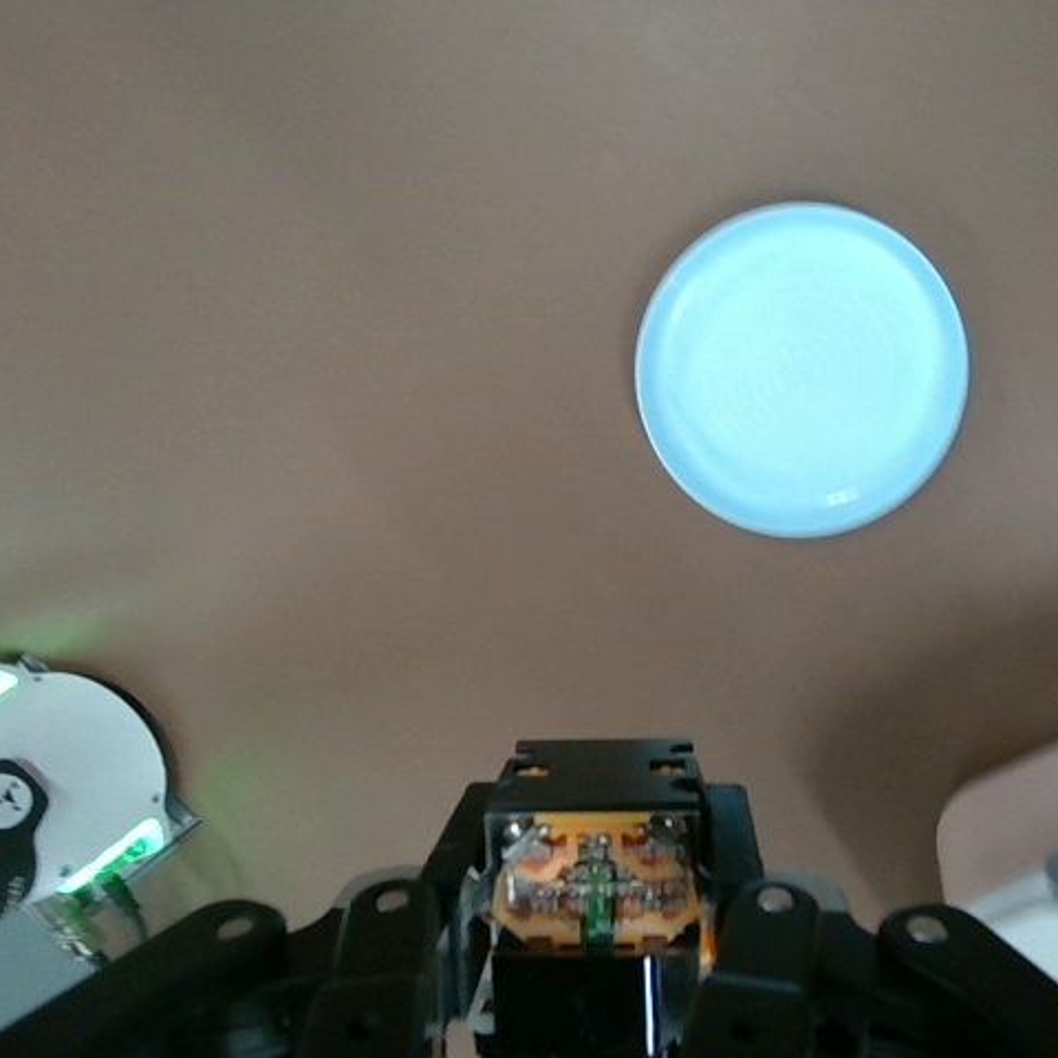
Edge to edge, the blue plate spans 18.5 cm.
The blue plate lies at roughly 49.4 cm from the camera.
